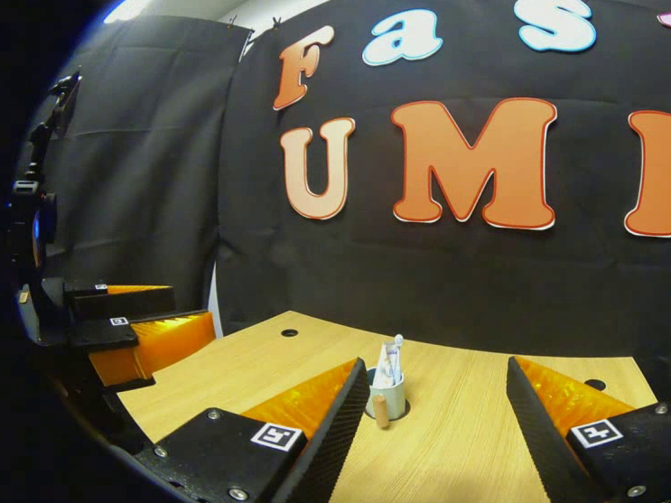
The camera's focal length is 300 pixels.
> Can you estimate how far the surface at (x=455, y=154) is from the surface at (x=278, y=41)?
around 89.0 centimetres
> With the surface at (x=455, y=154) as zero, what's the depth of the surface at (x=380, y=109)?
around 9.8 centimetres
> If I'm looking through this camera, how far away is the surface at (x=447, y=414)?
around 42.5 centimetres
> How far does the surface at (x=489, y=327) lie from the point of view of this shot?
around 58.0 centimetres
